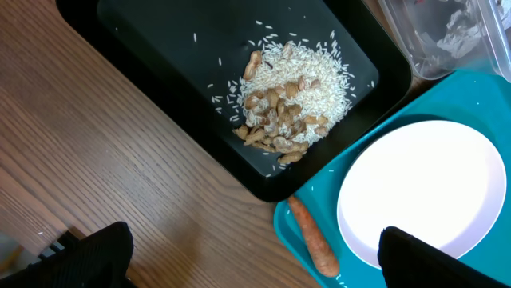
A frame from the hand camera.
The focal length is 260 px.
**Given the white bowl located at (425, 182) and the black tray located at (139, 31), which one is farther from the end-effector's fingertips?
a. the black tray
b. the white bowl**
b. the white bowl

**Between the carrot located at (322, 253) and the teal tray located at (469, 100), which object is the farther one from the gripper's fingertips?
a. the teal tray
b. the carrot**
a. the teal tray

